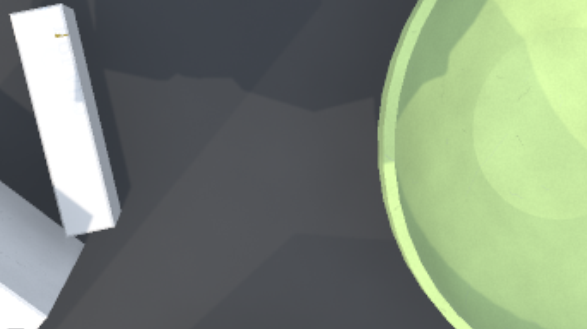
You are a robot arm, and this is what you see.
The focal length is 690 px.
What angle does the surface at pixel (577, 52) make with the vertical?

About 90 deg

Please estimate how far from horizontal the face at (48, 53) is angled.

About 0 deg

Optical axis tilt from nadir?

About 13 deg

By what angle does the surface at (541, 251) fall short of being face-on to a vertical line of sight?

About 27 deg

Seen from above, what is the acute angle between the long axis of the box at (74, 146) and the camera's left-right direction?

About 79 deg

